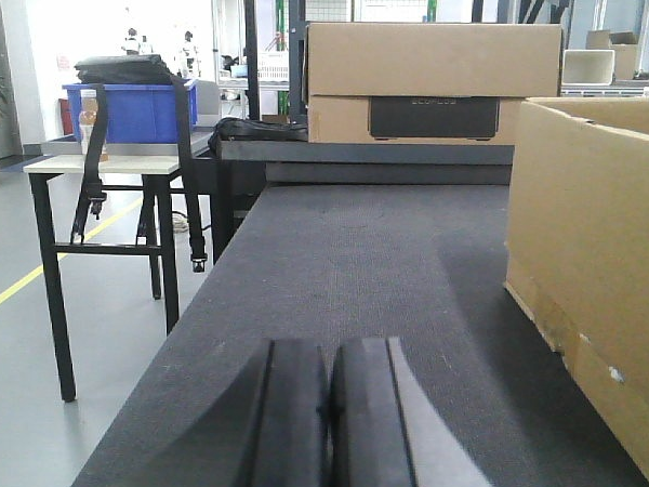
From this vantage point, how far off is the blue bin located at <131, 112>? Answer in cm. Digits only. Answer: 156.0
Straight-line distance, the side bench located at <105, 165> to the carton located at <596, 264>? Answer in cm. Digits only. Answer: 137.4
How far into the scene is the side bench located at <105, 165>, counting from the camera? Answer in cm. Digits only. Answer: 146.6
At what distance from the camera does the carton located at <596, 264> appear? Answer in cm. Digits only. Answer: 36.5
Depth of pixel <127, 341> from the viewer? Answer in cm. Digits only. Answer: 204.9
nearer the camera? pixel <534, 413> or pixel <406, 291> Answer: pixel <534, 413>
